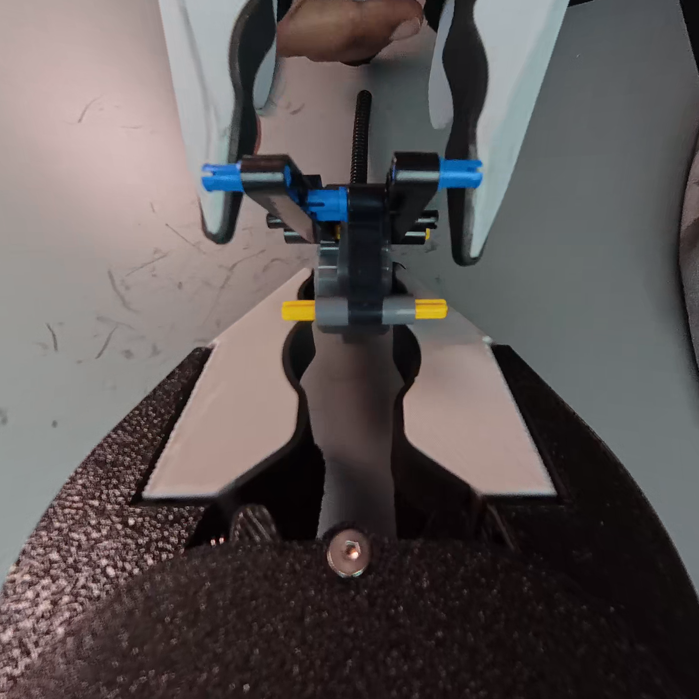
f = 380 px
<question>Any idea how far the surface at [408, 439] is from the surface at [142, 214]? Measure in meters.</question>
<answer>0.176</answer>
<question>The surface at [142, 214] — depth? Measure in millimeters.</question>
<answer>181</answer>
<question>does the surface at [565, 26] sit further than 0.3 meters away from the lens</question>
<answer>No</answer>
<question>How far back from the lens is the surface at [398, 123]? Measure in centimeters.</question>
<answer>18.1</answer>
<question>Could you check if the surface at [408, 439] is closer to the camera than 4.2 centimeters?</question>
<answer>No</answer>
